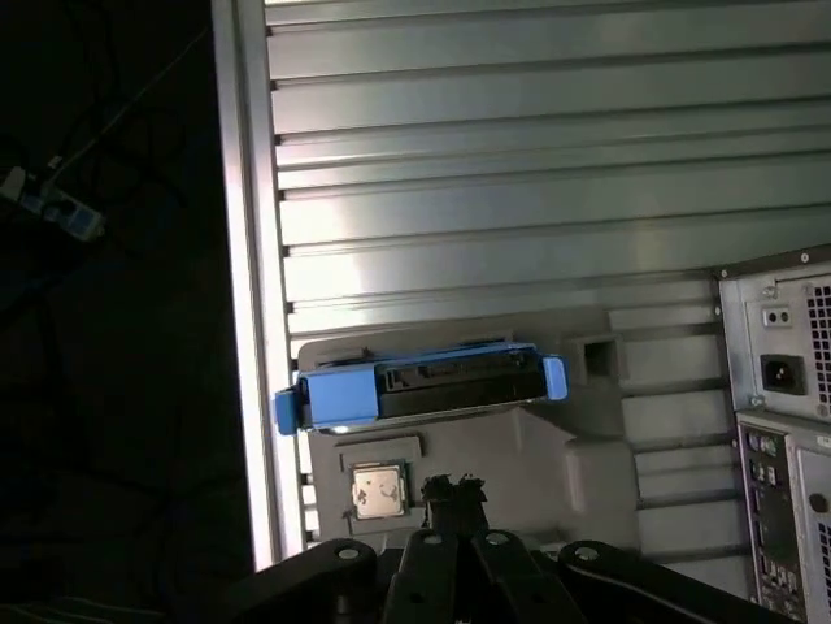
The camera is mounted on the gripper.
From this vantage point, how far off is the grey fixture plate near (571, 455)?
Around 8 in
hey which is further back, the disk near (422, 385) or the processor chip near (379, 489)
The processor chip
